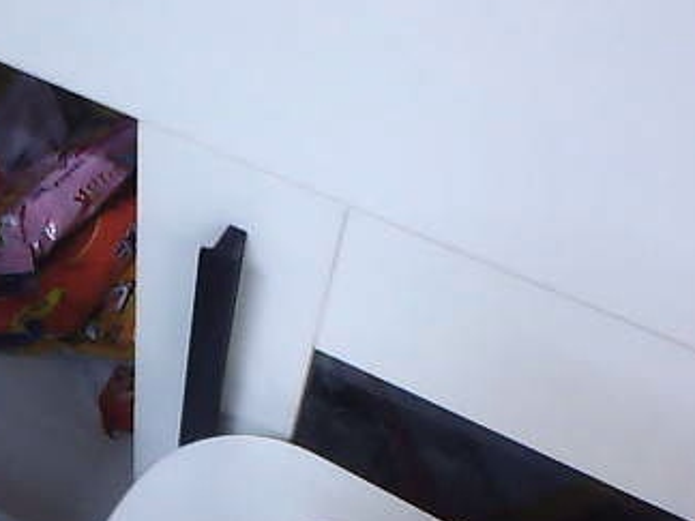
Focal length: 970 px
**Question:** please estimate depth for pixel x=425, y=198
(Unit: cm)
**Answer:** 25.8

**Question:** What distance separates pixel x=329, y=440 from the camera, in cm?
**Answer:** 35.7

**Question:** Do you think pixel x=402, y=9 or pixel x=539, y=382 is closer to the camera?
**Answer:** pixel x=402, y=9

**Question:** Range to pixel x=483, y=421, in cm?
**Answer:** 31.4

